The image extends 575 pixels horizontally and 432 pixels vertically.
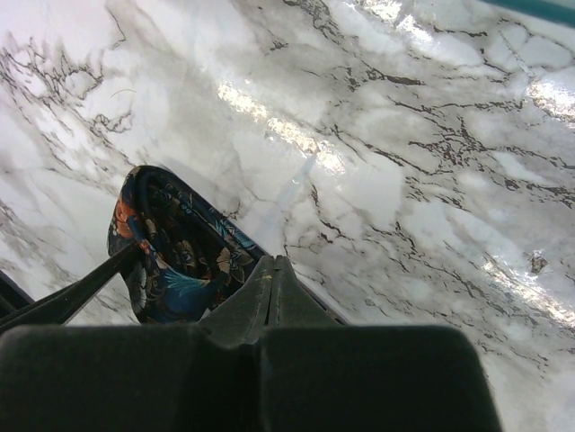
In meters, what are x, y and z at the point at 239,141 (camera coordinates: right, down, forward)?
(-0.024, -0.036, 0.166)

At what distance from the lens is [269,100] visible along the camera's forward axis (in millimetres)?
152

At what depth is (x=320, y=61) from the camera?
13.8cm

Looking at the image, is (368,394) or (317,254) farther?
(317,254)

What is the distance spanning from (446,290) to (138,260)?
5.48 inches

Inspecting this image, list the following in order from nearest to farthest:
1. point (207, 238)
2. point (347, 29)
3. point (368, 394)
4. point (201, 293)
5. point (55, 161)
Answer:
1. point (368, 394)
2. point (347, 29)
3. point (201, 293)
4. point (207, 238)
5. point (55, 161)

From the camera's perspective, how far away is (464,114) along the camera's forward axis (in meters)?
0.125

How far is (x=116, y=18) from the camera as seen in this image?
169 millimetres

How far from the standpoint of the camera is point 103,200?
0.722 ft

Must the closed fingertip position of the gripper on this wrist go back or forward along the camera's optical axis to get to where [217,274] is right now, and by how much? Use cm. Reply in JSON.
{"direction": "forward", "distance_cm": 2.7}

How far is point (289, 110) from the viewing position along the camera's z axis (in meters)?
0.151

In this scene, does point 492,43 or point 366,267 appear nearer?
point 492,43

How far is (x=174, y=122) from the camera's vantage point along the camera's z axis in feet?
0.581

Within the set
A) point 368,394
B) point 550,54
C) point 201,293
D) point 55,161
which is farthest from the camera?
point 55,161

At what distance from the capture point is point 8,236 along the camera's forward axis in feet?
0.931

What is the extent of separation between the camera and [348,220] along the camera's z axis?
157mm

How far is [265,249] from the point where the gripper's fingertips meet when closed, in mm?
34

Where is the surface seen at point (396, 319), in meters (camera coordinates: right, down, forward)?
(0.050, 0.048, 0.165)

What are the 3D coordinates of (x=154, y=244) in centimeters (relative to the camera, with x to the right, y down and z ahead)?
(-6.3, 1.2, 16.2)

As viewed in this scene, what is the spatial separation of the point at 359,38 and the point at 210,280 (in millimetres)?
121

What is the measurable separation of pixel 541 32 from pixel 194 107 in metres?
0.138

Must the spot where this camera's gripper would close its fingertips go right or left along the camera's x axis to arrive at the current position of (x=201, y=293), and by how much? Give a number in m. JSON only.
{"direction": "left", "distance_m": 0.034}

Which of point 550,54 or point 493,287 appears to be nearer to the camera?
point 550,54

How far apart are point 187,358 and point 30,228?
0.975ft

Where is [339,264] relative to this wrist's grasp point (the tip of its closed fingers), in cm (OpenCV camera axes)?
(2.9, 0.2, 1.8)

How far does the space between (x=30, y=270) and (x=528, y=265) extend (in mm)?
345

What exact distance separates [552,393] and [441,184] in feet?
0.335
